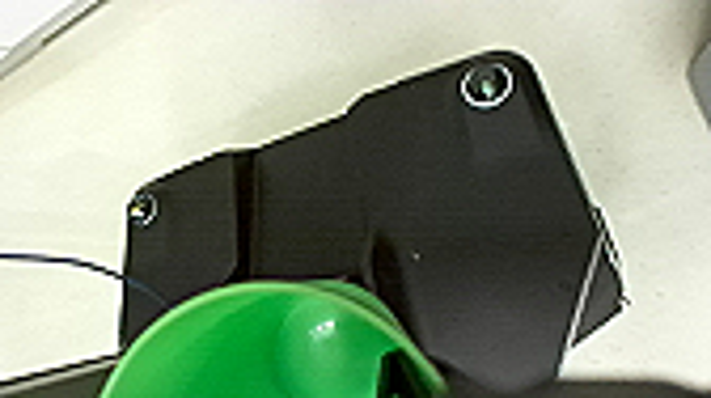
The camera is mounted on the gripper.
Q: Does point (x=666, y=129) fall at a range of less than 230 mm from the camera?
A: No
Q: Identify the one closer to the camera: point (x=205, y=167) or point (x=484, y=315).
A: Point (x=484, y=315), it seems.
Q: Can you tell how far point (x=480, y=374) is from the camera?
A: The depth is 370 mm.
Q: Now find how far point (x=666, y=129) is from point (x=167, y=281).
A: The distance is about 779 mm.
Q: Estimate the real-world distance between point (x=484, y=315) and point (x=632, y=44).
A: Best guess: 533 mm.
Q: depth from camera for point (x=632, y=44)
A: It's roughly 609 mm from the lens.
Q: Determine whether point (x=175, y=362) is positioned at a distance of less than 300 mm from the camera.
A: Yes
